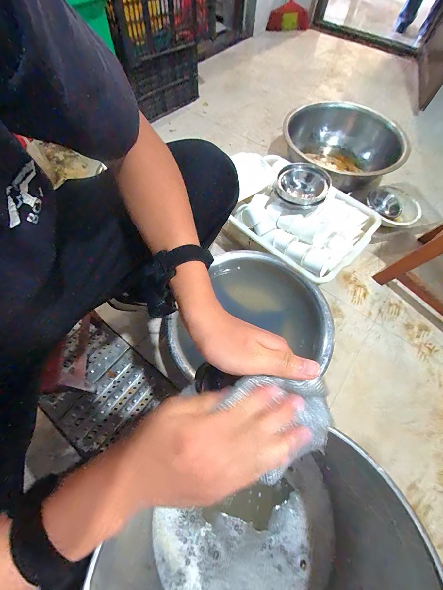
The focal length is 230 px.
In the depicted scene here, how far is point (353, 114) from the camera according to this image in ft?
3.726

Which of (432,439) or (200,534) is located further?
(432,439)

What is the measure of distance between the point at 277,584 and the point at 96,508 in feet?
1.740

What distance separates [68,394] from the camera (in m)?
0.706

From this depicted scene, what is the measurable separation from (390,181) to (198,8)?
1.385m

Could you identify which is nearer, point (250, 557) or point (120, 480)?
point (120, 480)

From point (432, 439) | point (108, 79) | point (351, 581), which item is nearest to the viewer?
point (108, 79)

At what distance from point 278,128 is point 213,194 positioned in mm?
1280

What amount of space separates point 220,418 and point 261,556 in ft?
1.715

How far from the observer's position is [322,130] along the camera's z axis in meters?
1.290

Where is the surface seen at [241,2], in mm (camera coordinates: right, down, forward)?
(158, -2298, 1828)

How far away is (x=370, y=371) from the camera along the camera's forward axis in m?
0.771

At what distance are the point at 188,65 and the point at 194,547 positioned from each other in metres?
2.067

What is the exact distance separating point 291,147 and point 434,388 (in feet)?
3.591

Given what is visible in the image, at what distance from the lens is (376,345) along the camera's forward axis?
2.673 feet

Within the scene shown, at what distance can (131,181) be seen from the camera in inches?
10.96

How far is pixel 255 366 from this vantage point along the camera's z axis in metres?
0.214

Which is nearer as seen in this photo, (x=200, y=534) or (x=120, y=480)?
(x=120, y=480)

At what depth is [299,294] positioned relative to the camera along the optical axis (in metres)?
0.735

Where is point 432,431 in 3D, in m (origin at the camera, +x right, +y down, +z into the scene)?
(0.627, 0.407, 0.693)

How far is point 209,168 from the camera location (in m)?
0.383

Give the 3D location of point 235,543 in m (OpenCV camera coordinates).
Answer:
(0.028, 0.519, 0.487)

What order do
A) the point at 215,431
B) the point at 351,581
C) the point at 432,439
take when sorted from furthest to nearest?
the point at 432,439, the point at 351,581, the point at 215,431
